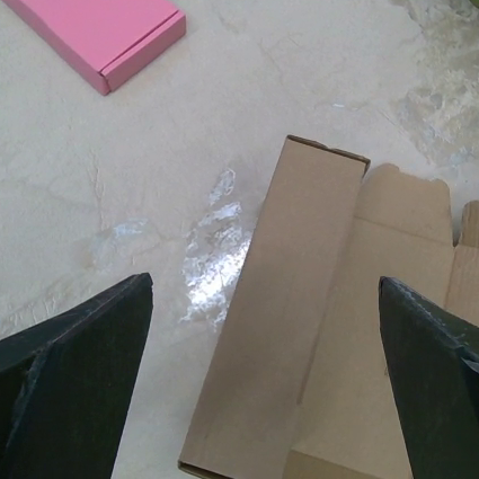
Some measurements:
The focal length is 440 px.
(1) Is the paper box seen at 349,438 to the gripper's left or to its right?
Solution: Right.
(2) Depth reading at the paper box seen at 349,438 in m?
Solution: 0.297m.
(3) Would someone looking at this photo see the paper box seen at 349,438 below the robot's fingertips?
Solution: Yes.
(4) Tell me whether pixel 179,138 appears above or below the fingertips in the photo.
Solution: Above.
